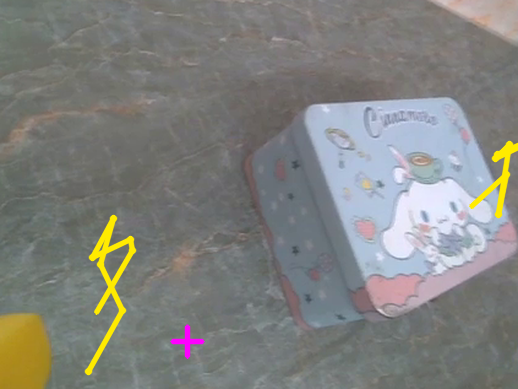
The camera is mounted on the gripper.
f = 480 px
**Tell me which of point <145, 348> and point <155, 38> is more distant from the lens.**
Point <155, 38>.

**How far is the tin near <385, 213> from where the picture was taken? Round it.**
Approx. 0.28 m.

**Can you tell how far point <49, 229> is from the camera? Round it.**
Approx. 0.25 m.

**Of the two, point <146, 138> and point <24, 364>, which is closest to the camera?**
Point <24, 364>.

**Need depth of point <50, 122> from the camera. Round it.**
Approx. 0.27 m.

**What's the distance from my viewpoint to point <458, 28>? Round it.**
Approx. 0.60 m.

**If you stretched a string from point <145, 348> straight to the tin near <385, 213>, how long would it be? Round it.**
Approx. 0.15 m.

